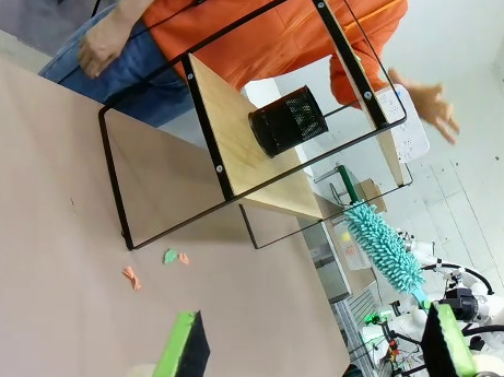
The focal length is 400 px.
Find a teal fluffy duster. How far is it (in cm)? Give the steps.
Pixel: (382, 244)
Edges: (376, 265), (404, 243)
Size in pixels = √((404 - 376)² + (265 - 243)²) = 36 px
Actual size ≈ 9.6 cm
Distance = focal length × actual size / size in pixels = 400 × 9.6 / 36 = 106.7 cm
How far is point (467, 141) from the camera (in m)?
3.689
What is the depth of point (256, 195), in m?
0.478
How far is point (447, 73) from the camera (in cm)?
335.9
